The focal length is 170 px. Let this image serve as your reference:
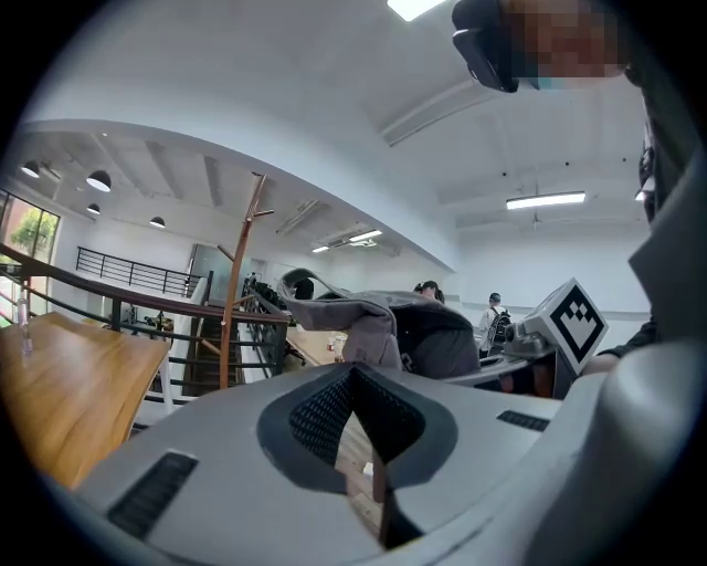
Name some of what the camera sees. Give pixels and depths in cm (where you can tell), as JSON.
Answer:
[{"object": "wooden coat rack", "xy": [234, 276], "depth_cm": 56.6}, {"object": "cap", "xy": [380, 322]}, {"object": "dark railing", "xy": [133, 297]}]

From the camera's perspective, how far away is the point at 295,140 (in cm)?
117.7

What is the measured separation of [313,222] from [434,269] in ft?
11.954

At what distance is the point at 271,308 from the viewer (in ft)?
5.566

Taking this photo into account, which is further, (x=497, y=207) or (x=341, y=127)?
(x=497, y=207)

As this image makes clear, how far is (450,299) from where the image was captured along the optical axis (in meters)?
3.471

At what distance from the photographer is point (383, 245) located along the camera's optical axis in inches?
177.27

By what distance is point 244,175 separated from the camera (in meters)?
2.917

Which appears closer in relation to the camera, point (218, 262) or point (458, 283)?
point (458, 283)

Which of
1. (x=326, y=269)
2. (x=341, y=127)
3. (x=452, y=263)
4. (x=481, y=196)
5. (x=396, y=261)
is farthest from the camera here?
(x=326, y=269)

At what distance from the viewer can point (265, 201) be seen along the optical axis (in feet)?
13.149

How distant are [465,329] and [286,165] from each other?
1545 mm

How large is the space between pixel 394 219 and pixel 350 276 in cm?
337.7

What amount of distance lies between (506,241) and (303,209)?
4755mm

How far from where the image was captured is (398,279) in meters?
4.504

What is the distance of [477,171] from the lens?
1967 mm

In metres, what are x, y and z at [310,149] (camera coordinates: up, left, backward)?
(1.204, 0.403, -1.273)

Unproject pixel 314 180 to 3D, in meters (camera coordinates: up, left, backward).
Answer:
(0.865, 0.350, -1.291)
